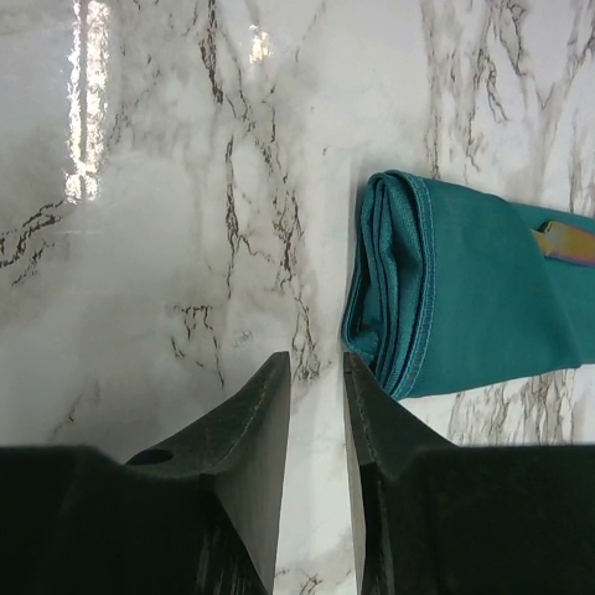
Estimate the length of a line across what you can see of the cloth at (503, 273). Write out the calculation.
Real size ≈ 8.1 cm
Opposite edges: (487, 383), (514, 204)
Size in pixels = sqrt((514 - 487)^2 + (383 - 204)^2) = 181 px
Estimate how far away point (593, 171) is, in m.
0.30
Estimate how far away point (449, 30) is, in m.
0.20
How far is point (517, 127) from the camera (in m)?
0.24
